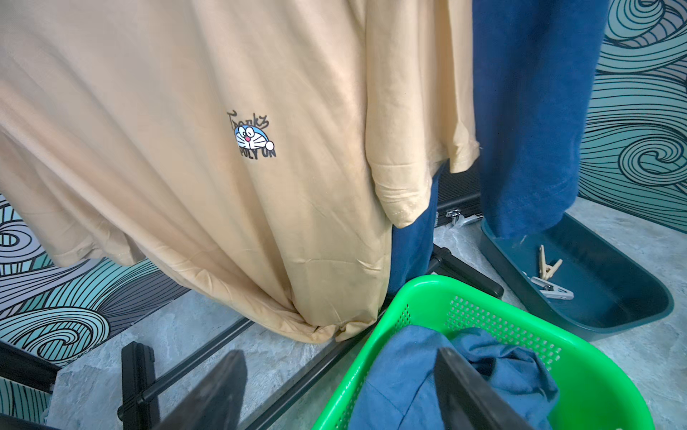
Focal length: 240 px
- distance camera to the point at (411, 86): 15.5 centimeters.
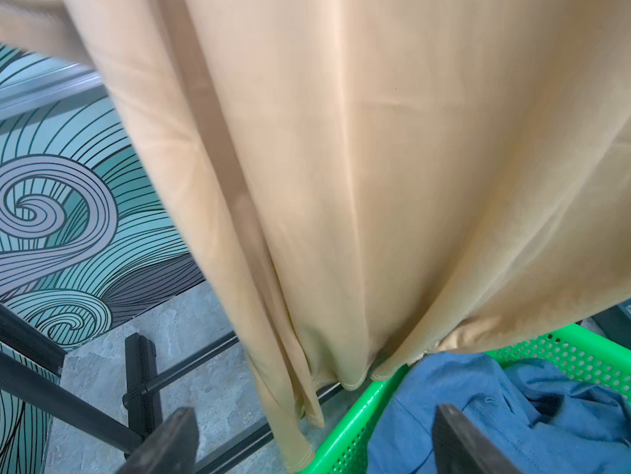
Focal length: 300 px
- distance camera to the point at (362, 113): 13.9 centimeters.
